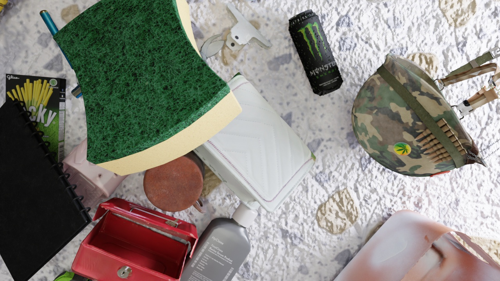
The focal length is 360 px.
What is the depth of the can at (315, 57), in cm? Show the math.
Edge pixels: (298, 13), (330, 92)
Real size ≈ 14.3 cm
Size in pixels = √((330 - 298)² + (92 - 13)²) = 85 px
Depth = focal length × real size / size in pixels = 360 × 14.3 / 85 = 60.6 cm
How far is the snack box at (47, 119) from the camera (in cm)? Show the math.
Edge pixels: (58, 77), (58, 162)
Real size ≈ 13.6 cm
Size in pixels = 162 - 77 = 85 px
Depth = focal length × real size / size in pixels = 360 × 13.6 / 85 = 57.6 cm
